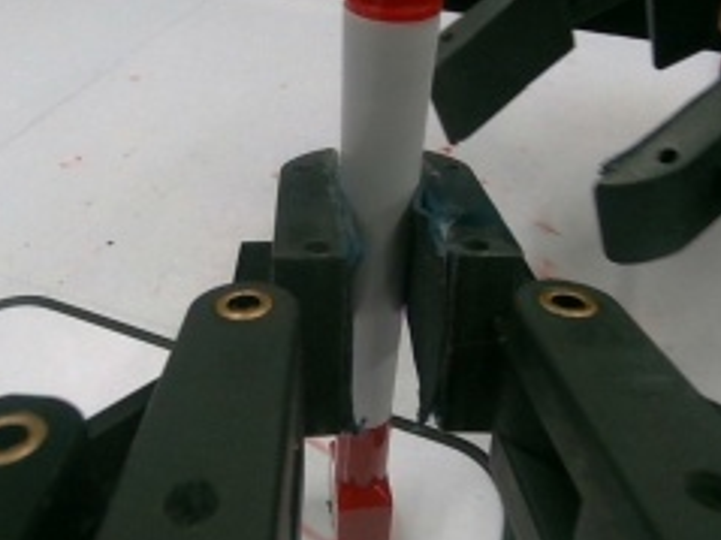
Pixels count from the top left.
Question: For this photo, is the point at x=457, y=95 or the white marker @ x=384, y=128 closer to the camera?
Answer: The white marker @ x=384, y=128.

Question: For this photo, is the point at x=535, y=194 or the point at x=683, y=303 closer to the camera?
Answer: The point at x=683, y=303.

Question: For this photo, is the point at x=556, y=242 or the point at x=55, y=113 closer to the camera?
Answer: The point at x=556, y=242.

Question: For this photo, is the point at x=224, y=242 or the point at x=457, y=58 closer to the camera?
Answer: The point at x=457, y=58.

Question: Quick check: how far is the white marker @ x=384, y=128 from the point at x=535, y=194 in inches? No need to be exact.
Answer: 8 inches.

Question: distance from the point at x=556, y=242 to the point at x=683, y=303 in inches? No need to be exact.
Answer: 2 inches.

